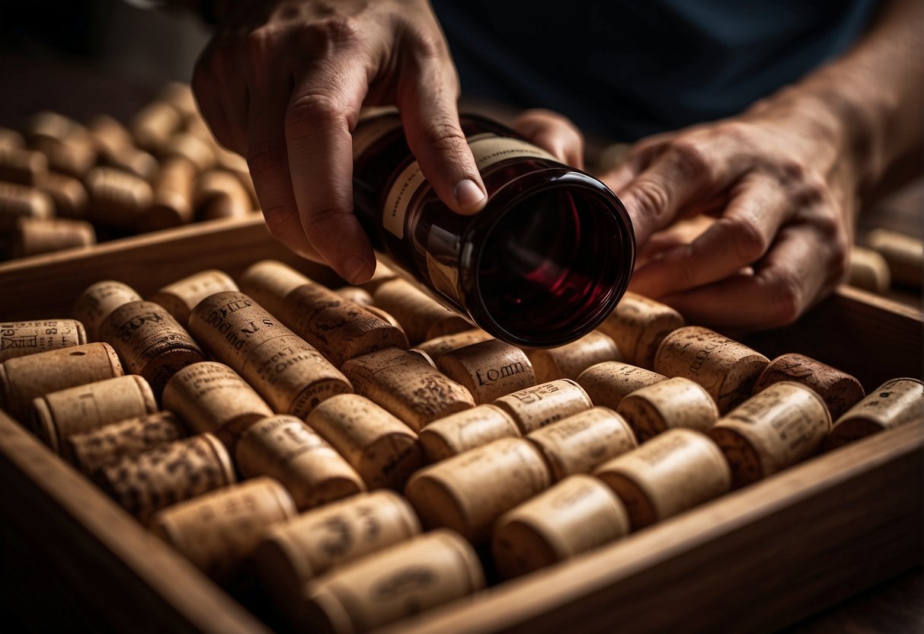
The dark wine bottle located at (506,244) width, in centimetres?

7.3

